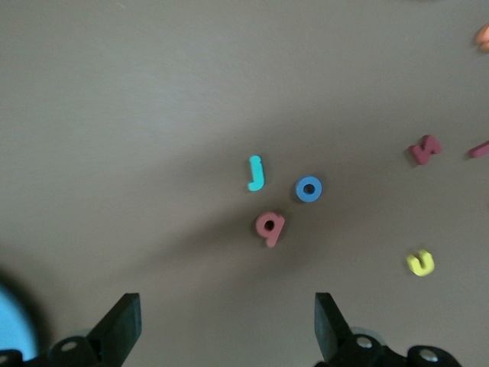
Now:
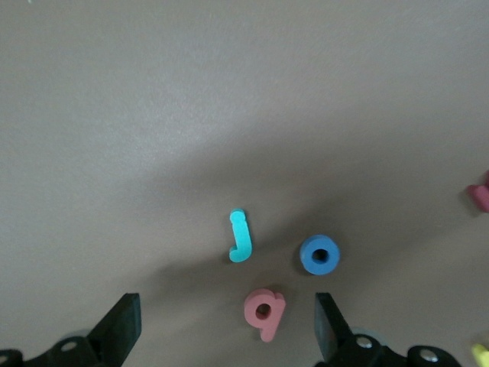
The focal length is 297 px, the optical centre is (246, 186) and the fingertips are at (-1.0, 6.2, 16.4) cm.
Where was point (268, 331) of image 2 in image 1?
[272, 239]
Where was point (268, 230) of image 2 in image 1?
[275, 170]
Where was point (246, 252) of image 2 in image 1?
[260, 184]
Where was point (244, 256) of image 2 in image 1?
[259, 187]
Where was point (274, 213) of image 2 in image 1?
[279, 159]
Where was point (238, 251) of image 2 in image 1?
[254, 183]
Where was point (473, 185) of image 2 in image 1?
[412, 145]
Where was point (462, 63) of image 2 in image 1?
[409, 61]
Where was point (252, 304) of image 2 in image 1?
[262, 220]
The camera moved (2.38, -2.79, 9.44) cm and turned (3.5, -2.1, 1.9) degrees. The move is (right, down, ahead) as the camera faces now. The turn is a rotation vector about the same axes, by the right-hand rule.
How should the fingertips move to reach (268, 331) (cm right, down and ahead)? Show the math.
Match in image 1: (272, 239)
Lens distortion: small
Corrected for the turn = (272, 239) rotated by (-3.5, 2.1, -1.9) degrees = (285, 257)
Parallax in y = 257 - 331 = -74 px
Pixels from centre = 257 - 186 = 71 px
Depth = (focal length * move down - pixels from centre * move ahead) / parallax = (297 * (-2.79) - 71 * 9.44) / (-74) = (-828.63 - 670.24) / (-74) = -1498.87 / (-74) = 20.3 cm
Right of the camera = (x - centre x) * depth / focal length = (268 - 246) * 20.3 / 297 = 1.5 cm
Down from the camera = (y - centre y) * depth / focal length = (331 - 186) * 20.3 / 297 = 9.9 cm
From the fingertips = (right, down, depth) - fingertips = (1.5, 9.9, 20.3) - (-1.0, 6.2, 16.4) = (2.5, 3.7, 3.9) cm
If I closed now, would that point be between the fingertips? no
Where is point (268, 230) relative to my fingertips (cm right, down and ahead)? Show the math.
Match in image 1: (275, 170)
Lens distortion: small
Corrected for the turn = (275, 170) rotated by (-3.5, 2.1, -1.9) degrees = (286, 187)
Parallax in y = 187 - 230 = -43 px
Pixels from centre = 187 - 186 = 1 px
Depth = (focal length * move down - pixels from centre * move ahead) / parallax = (297 * (-2.79) - 1 * 9.44) / (-43) = (-828.63 - 9.44) / (-43) = -838.07 / (-43) = 19.5 cm
Right of the camera = (x - centre x) * depth / focal length = (268 - 246) * 19.5 / 297 = 1.4 cm
Down from the camera = (y - centre y) * depth / focal length = (230 - 186) * 19.5 / 297 = 2.9 cm
From the fingertips = (right, down, depth) - fingertips = (1.4, 2.9, 19.5) - (-1.0, 6.2, 16.4) = (2.4, -3.3, 3.1) cm
If I closed now, would that point be between the fingertips? no
